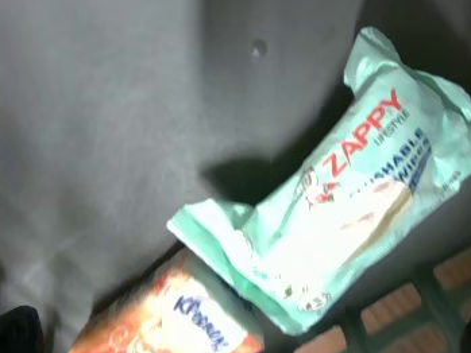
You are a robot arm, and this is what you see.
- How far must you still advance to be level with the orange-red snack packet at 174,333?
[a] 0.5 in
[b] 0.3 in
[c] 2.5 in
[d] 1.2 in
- [c] 2.5 in
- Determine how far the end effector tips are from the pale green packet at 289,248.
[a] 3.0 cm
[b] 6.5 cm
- [b] 6.5 cm
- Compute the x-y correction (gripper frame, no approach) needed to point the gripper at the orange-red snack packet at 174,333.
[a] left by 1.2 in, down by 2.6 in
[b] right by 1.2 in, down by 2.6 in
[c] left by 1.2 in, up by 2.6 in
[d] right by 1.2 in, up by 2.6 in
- [a] left by 1.2 in, down by 2.6 in
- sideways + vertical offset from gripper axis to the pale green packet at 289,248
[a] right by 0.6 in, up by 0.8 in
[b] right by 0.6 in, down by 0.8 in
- [b] right by 0.6 in, down by 0.8 in
